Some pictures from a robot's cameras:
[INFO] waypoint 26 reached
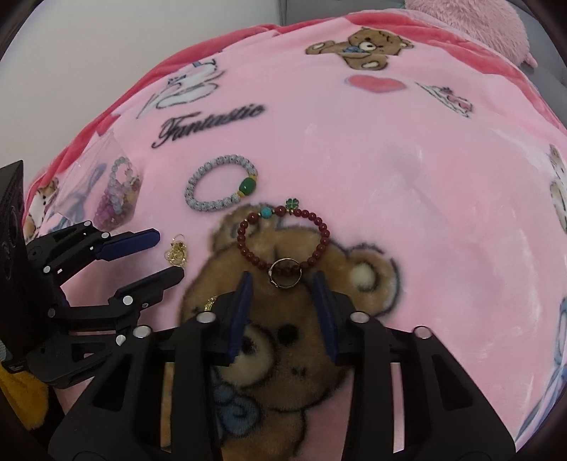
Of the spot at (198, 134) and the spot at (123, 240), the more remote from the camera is the spot at (198, 134).
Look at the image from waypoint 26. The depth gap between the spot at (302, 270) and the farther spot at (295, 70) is 14.9 cm.
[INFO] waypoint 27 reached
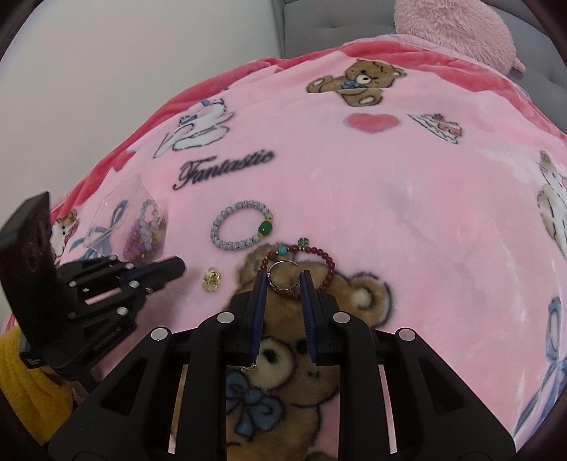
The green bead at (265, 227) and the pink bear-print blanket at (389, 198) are 12.6 cm apart.
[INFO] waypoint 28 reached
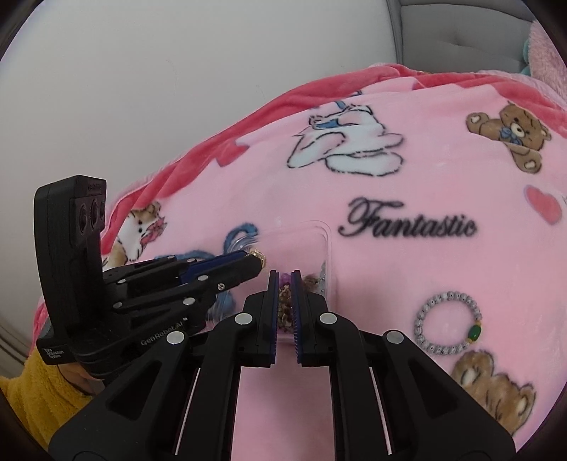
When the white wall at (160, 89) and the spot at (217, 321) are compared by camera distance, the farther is the white wall at (160, 89).
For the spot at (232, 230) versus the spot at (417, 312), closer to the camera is the spot at (417, 312).
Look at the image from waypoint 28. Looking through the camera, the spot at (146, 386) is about 4.5 cm away.
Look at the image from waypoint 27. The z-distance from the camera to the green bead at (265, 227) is 21.4 cm.
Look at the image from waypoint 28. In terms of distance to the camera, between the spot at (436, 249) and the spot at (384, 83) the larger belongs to the spot at (384, 83).
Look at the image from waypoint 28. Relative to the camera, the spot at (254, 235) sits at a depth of 27.8 cm.
